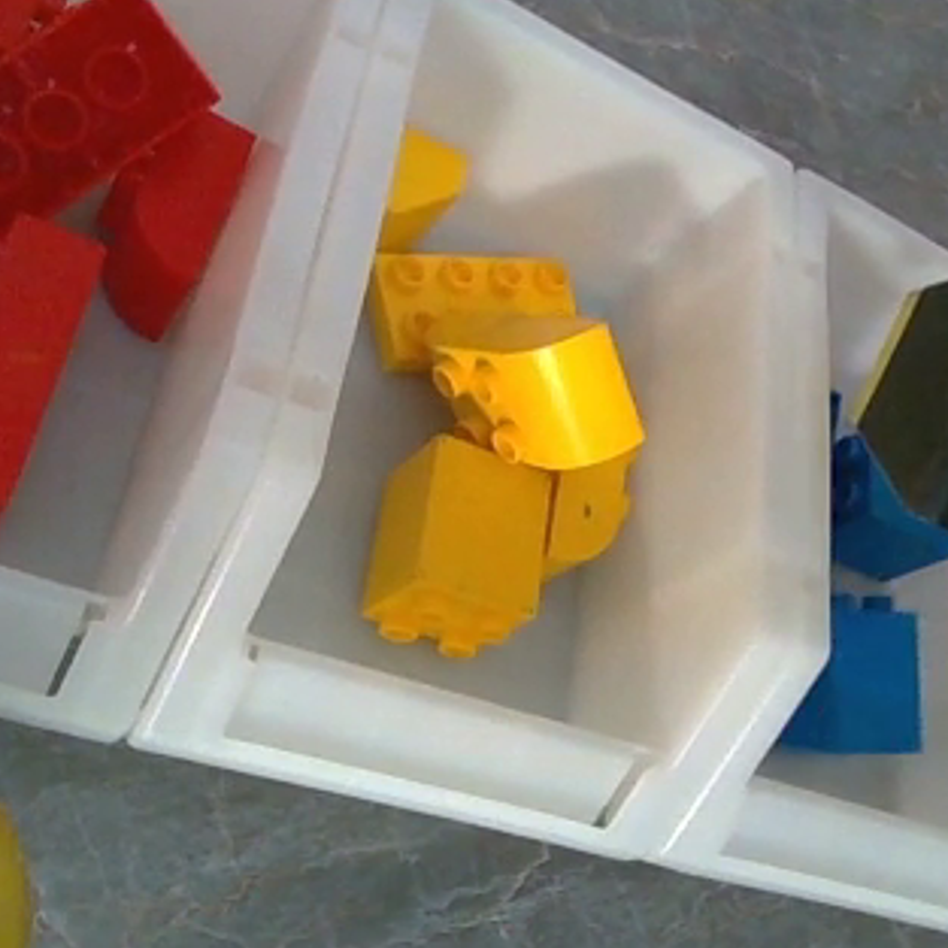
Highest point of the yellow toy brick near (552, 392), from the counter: 3 inches.
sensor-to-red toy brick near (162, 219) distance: 10 inches.
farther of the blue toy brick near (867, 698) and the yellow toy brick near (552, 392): The blue toy brick.
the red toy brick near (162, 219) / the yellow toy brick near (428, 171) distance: 3 inches.
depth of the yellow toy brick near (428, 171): 12 inches.
